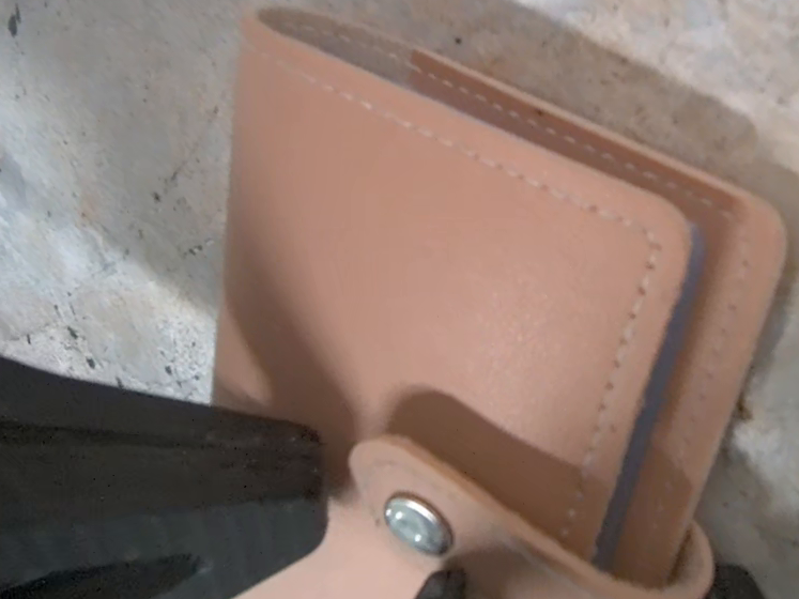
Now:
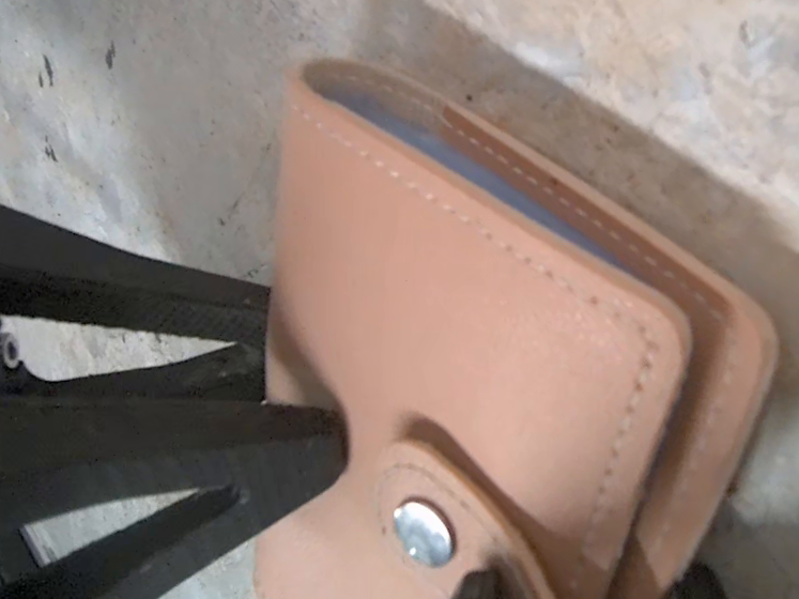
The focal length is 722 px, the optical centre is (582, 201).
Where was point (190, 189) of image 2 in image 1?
[117, 164]
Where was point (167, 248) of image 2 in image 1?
[86, 232]
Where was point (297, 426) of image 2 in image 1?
moved
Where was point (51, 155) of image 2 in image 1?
out of view
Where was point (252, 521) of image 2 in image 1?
moved
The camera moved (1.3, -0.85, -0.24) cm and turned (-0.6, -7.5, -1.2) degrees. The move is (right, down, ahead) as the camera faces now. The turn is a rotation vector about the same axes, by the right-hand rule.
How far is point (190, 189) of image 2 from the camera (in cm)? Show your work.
Match in image 1: (117, 164)
Lens distortion: small
Corrected for the turn = (117, 164) rotated by (0.6, 7.5, 1.2) degrees = (242, 151)
Disparity in x = 242 - 190 = 52 px
Pixels from centre = 242 - 582 = -340 px
Depth = (focal length · move right - pixels from centre · move ahead) / disparity = (722 · 1.3 - (-340) · (-0.24)) / 52 = (938.6 - 81.6) / 52 = 857 / 52 = 16.5 cm
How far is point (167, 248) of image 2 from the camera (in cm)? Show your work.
Match in image 1: (86, 232)
Lens distortion: small
Corrected for the turn = (86, 232) rotated by (0.6, 7.5, 1.2) degrees = (214, 214)
Disparity in x = 214 - 167 = 47 px
Pixels from centre = 214 - 582 = -368 px
Depth = (focal length · move right - pixels from centre · move ahead) / disparity = (722 · 1.3 - (-368) · (-0.24)) / 47 = (938.6 - 88.32) / 47 = 850.28 / 47 = 18.1 cm
